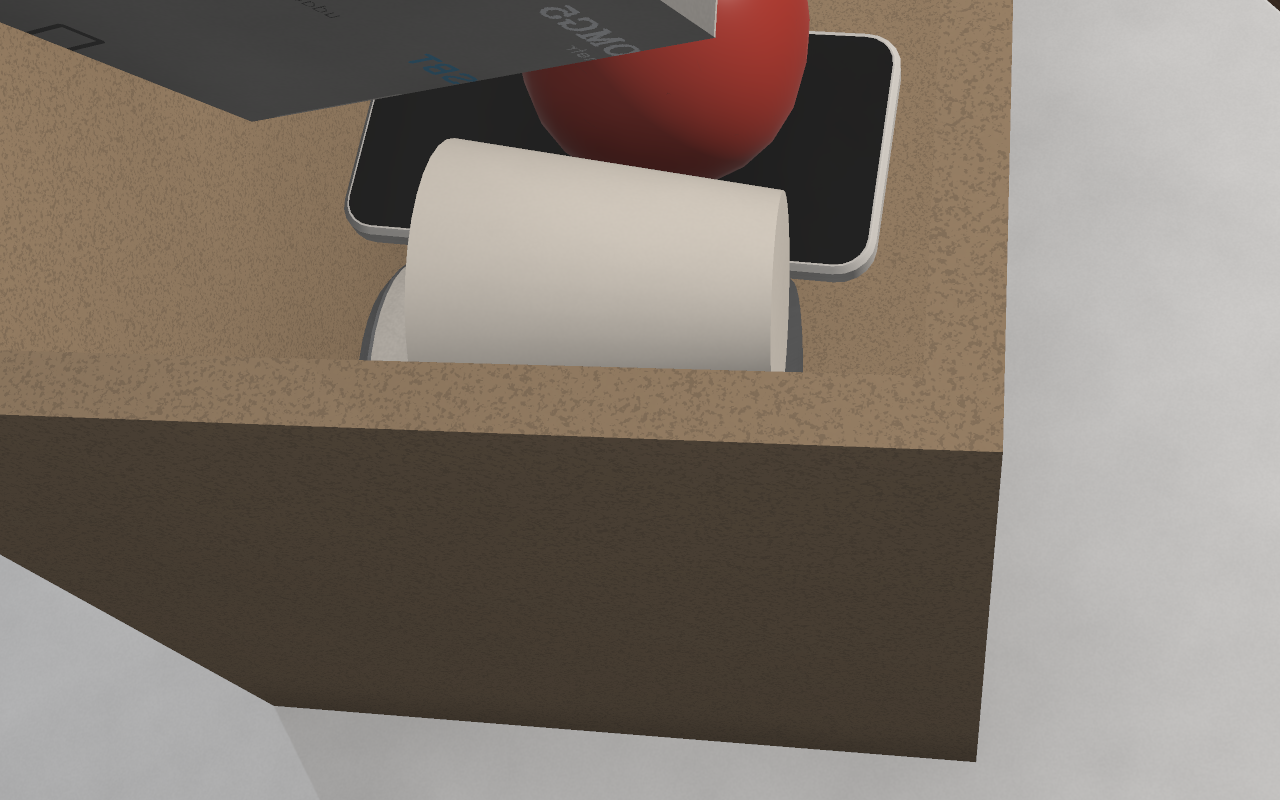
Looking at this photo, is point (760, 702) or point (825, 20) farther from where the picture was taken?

Point (825, 20).

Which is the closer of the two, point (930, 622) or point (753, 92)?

Point (930, 622).

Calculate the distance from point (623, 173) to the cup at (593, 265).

2.7 centimetres.

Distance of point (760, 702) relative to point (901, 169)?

18.9 centimetres.

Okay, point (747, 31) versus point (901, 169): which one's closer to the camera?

Point (747, 31).

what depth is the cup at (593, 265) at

31.7 centimetres.

